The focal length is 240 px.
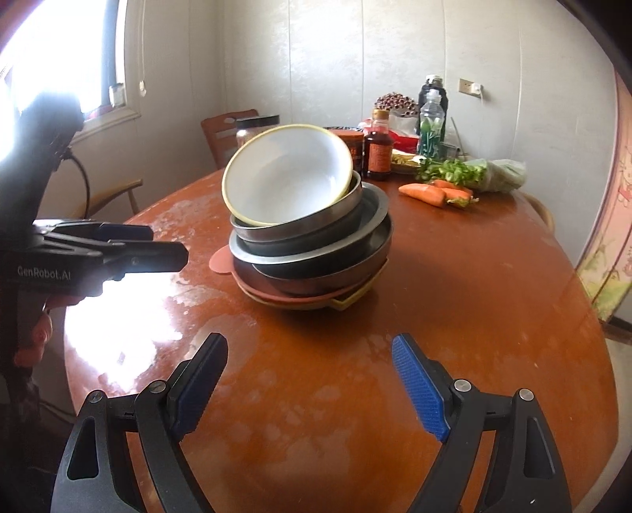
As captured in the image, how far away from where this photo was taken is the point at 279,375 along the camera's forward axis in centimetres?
16.3

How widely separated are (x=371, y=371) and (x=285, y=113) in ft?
4.560

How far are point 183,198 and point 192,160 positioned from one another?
981 mm

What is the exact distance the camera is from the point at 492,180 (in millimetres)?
427

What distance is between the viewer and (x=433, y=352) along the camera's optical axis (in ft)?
0.559

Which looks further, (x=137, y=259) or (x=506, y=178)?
(x=506, y=178)

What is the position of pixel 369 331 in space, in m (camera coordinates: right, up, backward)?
(0.048, -0.051, -0.192)

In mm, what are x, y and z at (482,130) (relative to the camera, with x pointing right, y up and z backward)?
(805, 654, -794)

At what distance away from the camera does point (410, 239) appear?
0.300 metres

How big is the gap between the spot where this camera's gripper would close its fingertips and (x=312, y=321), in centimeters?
7.3

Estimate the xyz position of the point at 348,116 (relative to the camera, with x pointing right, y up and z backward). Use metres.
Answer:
(0.190, 0.779, -1.053)

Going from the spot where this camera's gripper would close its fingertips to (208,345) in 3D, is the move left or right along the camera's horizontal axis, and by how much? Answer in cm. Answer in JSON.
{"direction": "left", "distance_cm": 4.8}

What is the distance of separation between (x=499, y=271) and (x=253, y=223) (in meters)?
0.295

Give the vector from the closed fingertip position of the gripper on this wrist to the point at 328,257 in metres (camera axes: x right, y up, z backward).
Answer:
(0.010, 0.045, -0.032)

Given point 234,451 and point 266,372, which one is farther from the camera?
point 266,372

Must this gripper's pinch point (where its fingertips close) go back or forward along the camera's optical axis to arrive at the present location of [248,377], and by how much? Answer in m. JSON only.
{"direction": "forward", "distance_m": 0.031}

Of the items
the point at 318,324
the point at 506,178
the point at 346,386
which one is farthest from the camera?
the point at 506,178

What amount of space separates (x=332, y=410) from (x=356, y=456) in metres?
0.037

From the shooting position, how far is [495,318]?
0.626 ft

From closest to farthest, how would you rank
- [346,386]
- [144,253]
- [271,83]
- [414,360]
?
[414,360] < [144,253] < [346,386] < [271,83]

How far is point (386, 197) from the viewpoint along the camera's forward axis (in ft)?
0.628

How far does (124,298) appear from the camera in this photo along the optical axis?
220 millimetres

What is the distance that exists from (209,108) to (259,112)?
0.311 meters

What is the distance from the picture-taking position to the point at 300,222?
16.0 cm

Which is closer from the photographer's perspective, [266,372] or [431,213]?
[266,372]

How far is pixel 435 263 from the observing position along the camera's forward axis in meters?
0.261

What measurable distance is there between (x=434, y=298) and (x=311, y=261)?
0.448 ft
